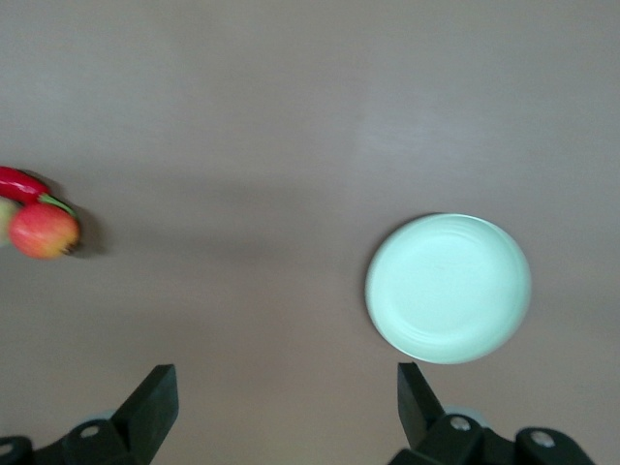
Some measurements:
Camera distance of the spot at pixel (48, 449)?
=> 10.4 cm.
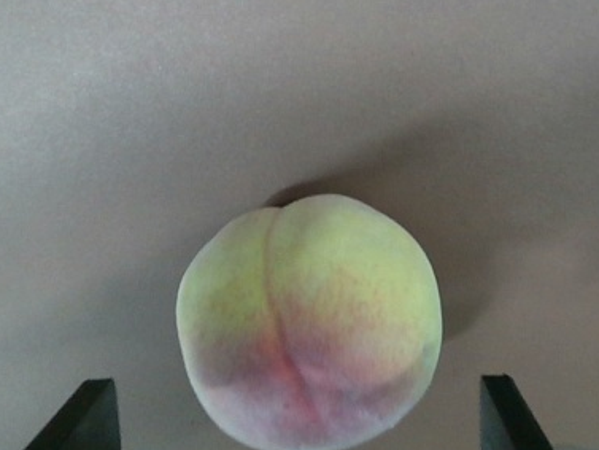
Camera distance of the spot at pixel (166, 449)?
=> 27.5 cm.
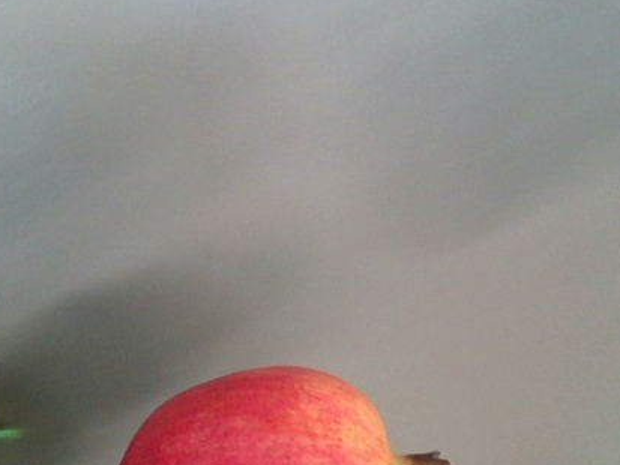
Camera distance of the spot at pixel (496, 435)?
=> 39.0 cm.
